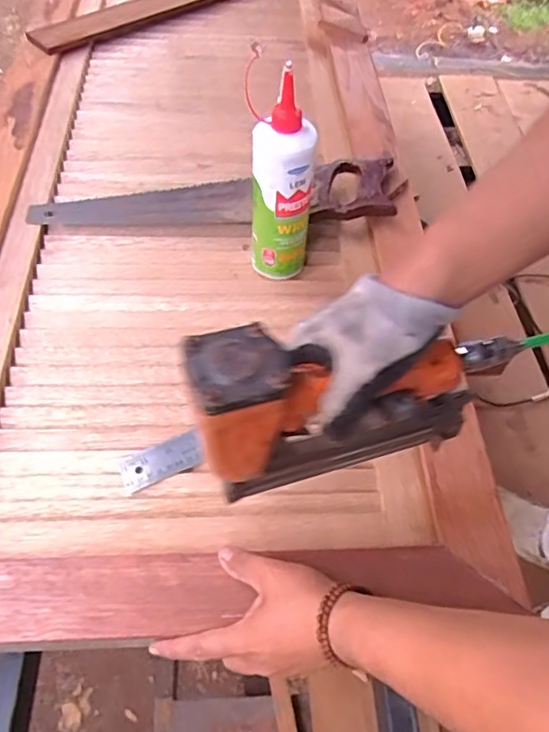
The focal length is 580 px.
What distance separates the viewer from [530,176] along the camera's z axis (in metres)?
0.364

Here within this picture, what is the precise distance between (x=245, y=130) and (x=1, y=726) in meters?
0.809

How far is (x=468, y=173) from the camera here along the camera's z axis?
1688 millimetres

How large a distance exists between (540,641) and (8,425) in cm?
50.5

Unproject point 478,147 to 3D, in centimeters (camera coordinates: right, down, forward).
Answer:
(60.9, -65.3, 174.7)

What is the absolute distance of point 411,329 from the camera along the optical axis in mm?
359

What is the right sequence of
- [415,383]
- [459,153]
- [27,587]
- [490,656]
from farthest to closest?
[459,153], [27,587], [415,383], [490,656]

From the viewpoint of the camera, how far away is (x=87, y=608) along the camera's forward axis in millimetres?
470

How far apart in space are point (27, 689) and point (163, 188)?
614 mm

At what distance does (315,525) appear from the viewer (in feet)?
1.749

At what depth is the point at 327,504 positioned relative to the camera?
559 mm

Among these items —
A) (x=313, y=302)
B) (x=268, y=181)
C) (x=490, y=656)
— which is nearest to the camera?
(x=490, y=656)

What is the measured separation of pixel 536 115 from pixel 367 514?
175.1 centimetres

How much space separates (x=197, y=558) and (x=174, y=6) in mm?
1032

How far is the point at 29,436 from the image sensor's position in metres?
0.581

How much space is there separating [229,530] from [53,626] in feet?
0.525

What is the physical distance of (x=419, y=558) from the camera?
0.511 meters

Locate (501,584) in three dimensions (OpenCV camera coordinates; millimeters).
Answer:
(192, 184, 492)

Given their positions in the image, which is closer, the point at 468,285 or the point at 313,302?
the point at 468,285

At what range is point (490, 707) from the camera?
0.277 meters

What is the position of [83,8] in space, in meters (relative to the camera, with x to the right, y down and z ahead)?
(-0.340, -0.636, 1.038)

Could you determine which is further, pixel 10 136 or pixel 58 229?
pixel 10 136

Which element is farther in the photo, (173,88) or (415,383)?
(173,88)
